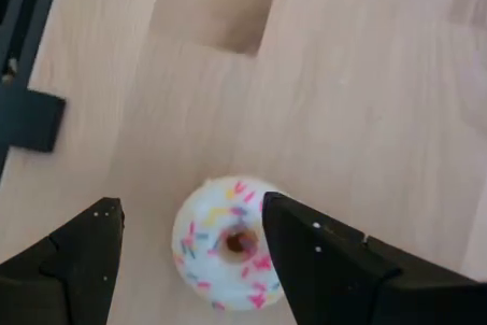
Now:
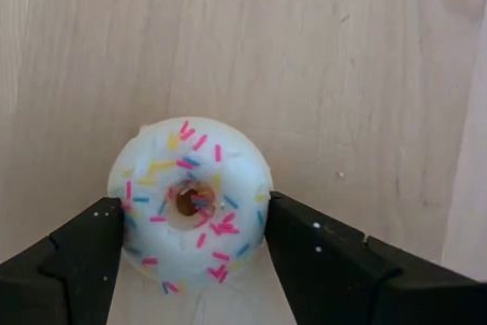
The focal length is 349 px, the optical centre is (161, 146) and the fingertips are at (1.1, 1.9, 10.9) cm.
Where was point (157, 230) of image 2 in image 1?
[211, 261]
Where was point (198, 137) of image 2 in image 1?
[248, 192]
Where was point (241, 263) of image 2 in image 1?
[275, 294]
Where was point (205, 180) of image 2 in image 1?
[251, 225]
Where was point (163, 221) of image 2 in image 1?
[217, 254]
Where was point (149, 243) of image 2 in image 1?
[205, 270]
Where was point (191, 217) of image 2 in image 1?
[238, 254]
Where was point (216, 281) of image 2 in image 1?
[255, 306]
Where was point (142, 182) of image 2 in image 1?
[202, 222]
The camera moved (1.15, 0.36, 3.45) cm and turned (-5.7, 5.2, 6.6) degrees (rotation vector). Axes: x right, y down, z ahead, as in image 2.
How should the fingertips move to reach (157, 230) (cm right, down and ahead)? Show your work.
In image 1: (211, 261)
Lens distortion: small
With the camera's turn undone = (211, 261) rotated by (5.7, -5.2, -6.6) degrees = (189, 218)
Disparity in x = 189 - 157 = 32 px
Pixels from centre = 189 - 161 = 28 px
Depth = (focal length * move right - pixels from centre * move ahead) / disparity = (349 * 1.15 - 28 * 3.45) / 32 = (401.35 - 96.6) / 32 = 304.75 / 32 = 9.5 cm
Right of the camera = (x - centre x) * depth / focal length = (157 - 161) * 9.5 / 349 = -0.1 cm
Down from the camera = (y - centre y) * depth / focal length = (230 - 146) * 9.5 / 349 = 2.3 cm
From the fingertips = (right, down, depth) - fingertips = (-0.1, 2.3, 9.5) - (1.1, 1.9, 10.9) = (-1.2, 0.4, -1.4) cm
Between the fingers? yes
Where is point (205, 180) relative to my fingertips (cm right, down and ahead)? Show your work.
In image 1: (251, 225)
Lens distortion: small
With the camera's turn undone = (251, 225) rotated by (5.7, -5.2, -6.6) degrees = (223, 179)
Disparity in x = 223 - 205 = 18 px
Pixels from centre = 223 - 161 = 62 px
Depth = (focal length * move right - pixels from centre * move ahead) / disparity = (349 * 1.15 - 62 * 3.45) / 18 = (401.35 - 213.9) / 18 = 187.45 / 18 = 10.4 cm
Right of the camera = (x - centre x) * depth / focal length = (205 - 161) * 10.4 / 349 = 1.3 cm
Down from the camera = (y - centre y) * depth / focal length = (180 - 146) * 10.4 / 349 = 1.0 cm
From the fingertips = (right, down, depth) - fingertips = (1.3, 1.0, 10.4) - (1.1, 1.9, 10.9) = (0.2, -0.9, -0.5) cm
Between the fingers? yes
